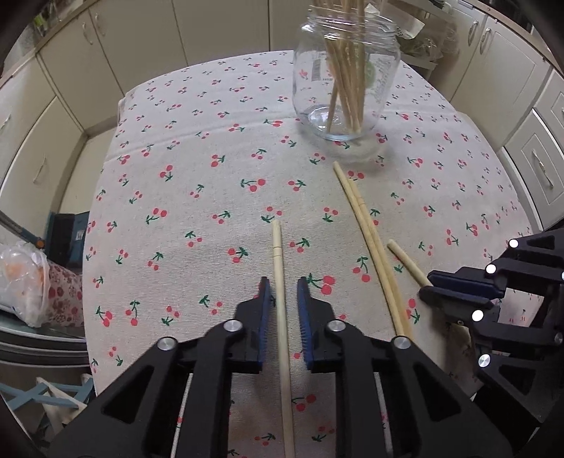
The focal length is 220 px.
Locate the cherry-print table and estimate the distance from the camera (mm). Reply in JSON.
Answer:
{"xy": [197, 183], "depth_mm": 163}

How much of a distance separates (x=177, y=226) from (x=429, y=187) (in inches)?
8.55

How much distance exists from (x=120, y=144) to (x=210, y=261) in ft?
0.62

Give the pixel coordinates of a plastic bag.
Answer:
(21, 278)

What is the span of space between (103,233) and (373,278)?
21.7 cm

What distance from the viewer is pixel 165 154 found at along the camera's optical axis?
6.94 inches

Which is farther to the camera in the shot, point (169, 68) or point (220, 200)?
point (169, 68)

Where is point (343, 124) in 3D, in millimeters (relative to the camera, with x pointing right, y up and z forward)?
(55, 92, 169)

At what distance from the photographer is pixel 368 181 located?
165 millimetres

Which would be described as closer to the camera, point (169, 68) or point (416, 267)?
point (416, 267)

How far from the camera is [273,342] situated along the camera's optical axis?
11.6 centimetres

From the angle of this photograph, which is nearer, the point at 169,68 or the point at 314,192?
the point at 314,192

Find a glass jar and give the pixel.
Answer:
[347, 81]

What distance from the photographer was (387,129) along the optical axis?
0.20 metres

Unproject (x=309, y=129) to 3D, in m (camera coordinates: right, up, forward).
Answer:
(0.028, 0.094, 0.190)

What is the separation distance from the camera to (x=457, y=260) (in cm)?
13.4

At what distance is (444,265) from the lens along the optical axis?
134mm

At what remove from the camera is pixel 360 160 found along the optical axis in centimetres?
17.5

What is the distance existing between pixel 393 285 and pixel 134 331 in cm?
17.9

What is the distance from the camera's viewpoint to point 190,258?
0.14 m
